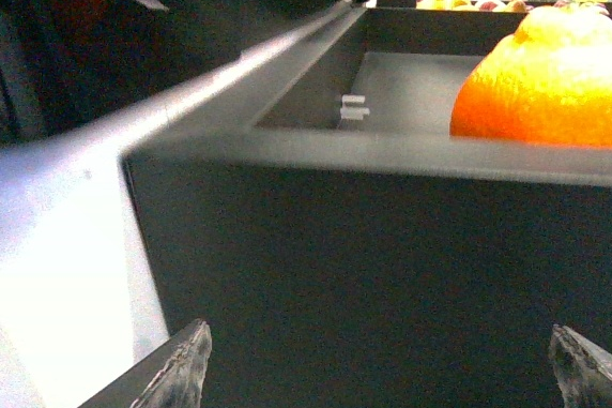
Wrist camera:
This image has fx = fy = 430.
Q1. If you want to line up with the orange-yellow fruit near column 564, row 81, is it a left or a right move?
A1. right

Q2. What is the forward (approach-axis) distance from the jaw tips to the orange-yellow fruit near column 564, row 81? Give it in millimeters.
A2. 102 mm

